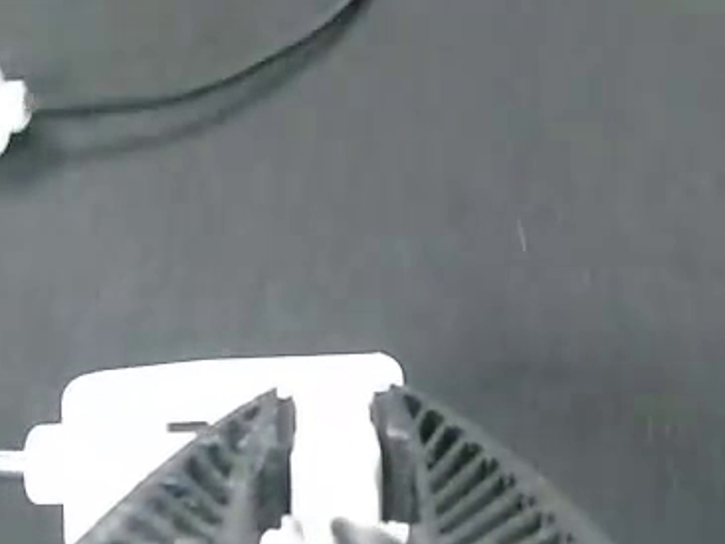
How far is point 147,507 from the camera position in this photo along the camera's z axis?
101 millimetres

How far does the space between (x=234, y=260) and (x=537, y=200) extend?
8.8cm

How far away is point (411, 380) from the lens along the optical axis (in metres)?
0.24

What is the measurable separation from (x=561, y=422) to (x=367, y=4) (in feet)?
0.46

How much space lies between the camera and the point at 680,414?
0.24m

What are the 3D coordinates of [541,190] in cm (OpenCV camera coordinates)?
(5.2, -2.3, 25.8)

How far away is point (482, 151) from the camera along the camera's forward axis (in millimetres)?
262

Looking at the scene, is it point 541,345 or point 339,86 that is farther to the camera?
point 339,86

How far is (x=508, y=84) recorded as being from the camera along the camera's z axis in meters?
0.27

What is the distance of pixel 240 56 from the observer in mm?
273

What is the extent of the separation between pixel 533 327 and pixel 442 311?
0.03 m

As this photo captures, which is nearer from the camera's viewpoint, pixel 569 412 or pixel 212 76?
pixel 569 412

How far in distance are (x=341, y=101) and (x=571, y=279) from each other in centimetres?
8.5

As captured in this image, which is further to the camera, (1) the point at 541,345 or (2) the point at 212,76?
(2) the point at 212,76

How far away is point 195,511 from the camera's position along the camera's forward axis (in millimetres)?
102

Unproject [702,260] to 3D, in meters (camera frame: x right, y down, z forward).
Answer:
(0.096, -0.003, 0.251)

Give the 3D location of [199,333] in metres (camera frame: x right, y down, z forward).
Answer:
(-0.044, 0.016, 0.243)

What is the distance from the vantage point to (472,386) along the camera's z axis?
0.24 m

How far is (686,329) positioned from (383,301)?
8.4cm

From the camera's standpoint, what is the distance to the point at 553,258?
25.1 centimetres

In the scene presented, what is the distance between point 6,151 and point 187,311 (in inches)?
2.82
